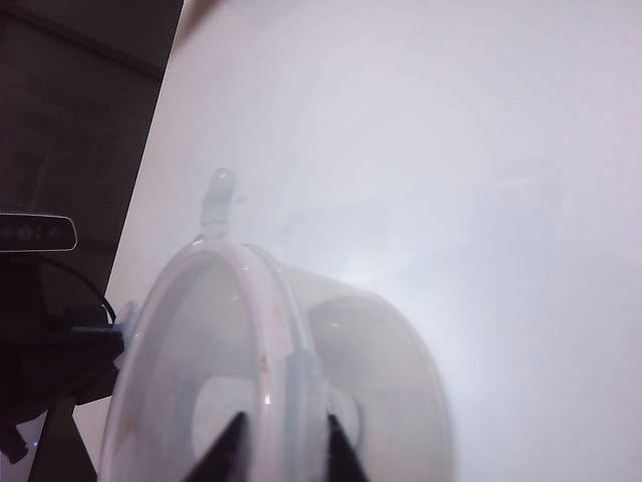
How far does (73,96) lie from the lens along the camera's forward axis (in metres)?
1.595

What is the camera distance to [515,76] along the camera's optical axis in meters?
0.190

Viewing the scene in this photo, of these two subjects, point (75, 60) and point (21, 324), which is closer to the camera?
point (21, 324)

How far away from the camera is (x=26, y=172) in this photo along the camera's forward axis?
1496 mm

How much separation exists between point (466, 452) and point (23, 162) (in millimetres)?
1719

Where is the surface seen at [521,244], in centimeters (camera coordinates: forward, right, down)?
(16.9, 7.2, 0.2)

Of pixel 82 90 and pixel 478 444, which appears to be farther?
pixel 82 90

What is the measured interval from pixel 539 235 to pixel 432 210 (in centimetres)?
5.4

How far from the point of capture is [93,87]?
163.2 cm

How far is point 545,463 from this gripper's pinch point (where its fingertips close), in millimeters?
97

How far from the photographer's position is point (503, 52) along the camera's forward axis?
19.8 cm

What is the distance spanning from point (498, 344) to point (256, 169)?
27.2 centimetres

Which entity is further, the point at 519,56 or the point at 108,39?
the point at 108,39

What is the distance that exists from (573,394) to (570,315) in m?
0.024

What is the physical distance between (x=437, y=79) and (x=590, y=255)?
4.73 inches

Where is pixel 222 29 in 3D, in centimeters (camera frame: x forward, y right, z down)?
(58.2, -13.3, -26.6)

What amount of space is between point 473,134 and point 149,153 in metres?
0.688

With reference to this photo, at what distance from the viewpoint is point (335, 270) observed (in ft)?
0.852

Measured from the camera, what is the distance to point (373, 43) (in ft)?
0.933

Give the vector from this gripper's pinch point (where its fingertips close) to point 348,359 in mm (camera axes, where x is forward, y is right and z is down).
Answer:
(124, 19, 21)

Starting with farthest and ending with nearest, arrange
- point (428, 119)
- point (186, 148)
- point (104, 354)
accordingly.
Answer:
point (186, 148) > point (104, 354) > point (428, 119)

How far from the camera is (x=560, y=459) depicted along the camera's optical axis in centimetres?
14.0

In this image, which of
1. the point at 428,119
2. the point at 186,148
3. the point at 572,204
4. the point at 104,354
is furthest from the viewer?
the point at 186,148

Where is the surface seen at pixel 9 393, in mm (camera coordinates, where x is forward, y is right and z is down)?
(249, -173, 84)

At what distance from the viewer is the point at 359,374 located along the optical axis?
212mm

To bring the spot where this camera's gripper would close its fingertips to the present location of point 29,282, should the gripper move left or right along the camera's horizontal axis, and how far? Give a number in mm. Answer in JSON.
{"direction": "left", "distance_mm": 184}

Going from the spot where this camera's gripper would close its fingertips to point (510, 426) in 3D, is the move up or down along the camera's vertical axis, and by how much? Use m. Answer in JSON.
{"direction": "down", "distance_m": 0.026}
